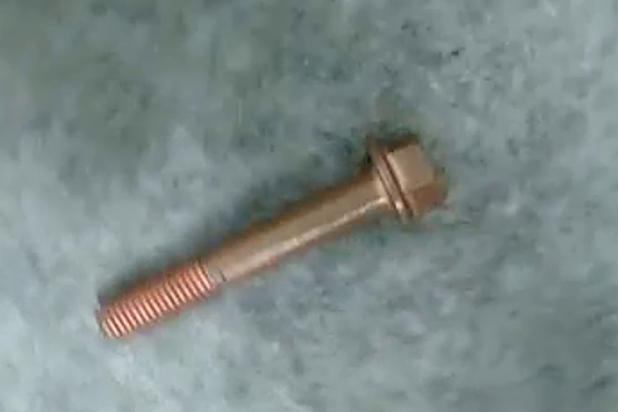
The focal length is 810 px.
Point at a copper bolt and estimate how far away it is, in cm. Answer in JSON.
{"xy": [398, 183], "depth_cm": 15.1}
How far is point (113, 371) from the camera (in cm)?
18.5
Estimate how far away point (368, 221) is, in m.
0.160
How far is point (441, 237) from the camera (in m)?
0.171
